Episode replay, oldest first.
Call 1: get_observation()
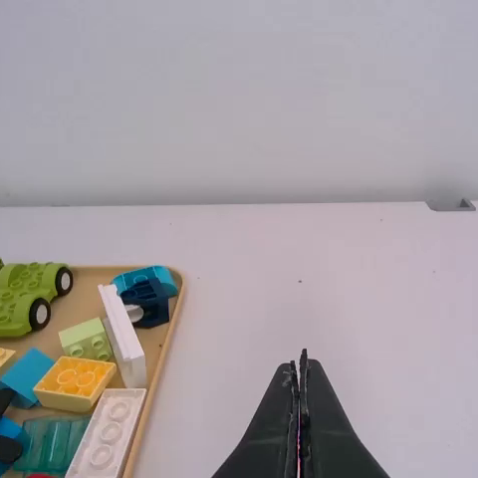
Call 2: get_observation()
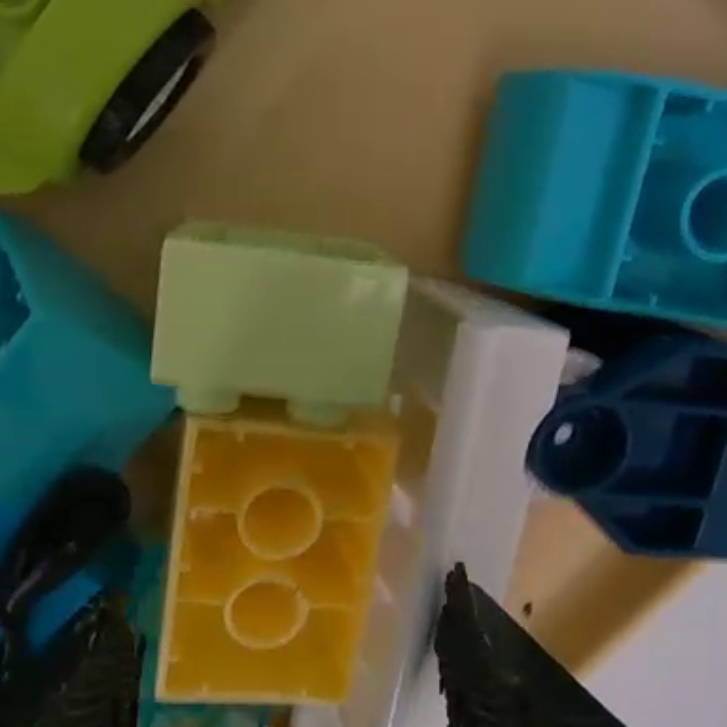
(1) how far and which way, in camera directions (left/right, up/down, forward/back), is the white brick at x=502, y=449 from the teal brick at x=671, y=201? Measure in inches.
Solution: Left: 1.2 inches / down: 1.4 inches / back: 0.6 inches.
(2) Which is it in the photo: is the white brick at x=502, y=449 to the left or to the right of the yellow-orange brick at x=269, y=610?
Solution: Right.
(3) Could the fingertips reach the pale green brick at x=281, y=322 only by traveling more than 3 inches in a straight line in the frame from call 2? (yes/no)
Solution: No.
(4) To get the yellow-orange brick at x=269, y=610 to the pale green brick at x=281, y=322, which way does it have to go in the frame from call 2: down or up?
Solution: Up.
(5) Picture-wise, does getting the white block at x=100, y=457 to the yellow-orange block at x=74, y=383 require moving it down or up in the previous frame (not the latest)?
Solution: Up.
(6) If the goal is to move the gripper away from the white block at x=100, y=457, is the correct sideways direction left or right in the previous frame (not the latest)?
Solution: Right.
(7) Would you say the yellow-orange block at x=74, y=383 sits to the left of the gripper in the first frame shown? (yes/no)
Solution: Yes.
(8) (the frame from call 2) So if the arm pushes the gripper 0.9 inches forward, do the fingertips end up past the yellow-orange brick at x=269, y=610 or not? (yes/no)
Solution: Yes.
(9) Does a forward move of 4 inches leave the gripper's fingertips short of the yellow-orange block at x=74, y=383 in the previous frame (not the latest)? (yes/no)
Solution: Yes.
